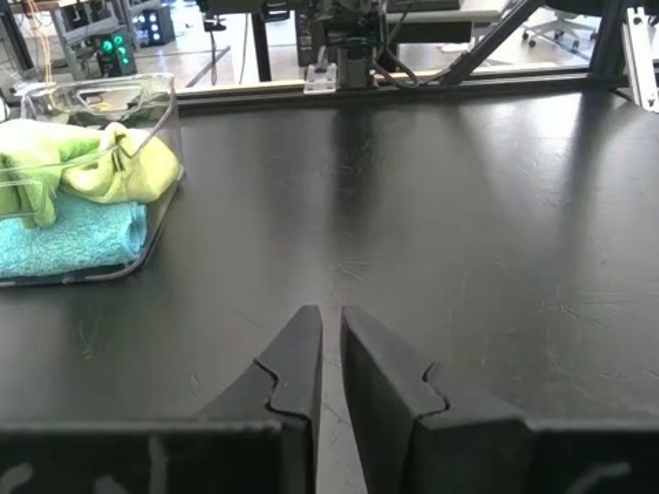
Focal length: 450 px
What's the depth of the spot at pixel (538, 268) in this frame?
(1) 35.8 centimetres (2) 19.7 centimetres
(1) 35.8 centimetres
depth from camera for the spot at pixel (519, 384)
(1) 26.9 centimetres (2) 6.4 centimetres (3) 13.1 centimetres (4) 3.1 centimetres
(1) 26.9 centimetres
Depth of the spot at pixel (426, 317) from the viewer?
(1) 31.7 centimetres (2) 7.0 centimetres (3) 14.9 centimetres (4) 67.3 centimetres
(1) 31.7 centimetres
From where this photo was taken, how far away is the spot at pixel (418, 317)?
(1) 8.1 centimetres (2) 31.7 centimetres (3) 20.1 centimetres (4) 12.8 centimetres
(2) 31.7 centimetres
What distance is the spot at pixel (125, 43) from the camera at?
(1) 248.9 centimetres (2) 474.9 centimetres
(2) 474.9 centimetres
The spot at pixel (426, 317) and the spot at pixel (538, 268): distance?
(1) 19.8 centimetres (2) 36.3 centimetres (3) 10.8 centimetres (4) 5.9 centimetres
(3) 10.8 centimetres
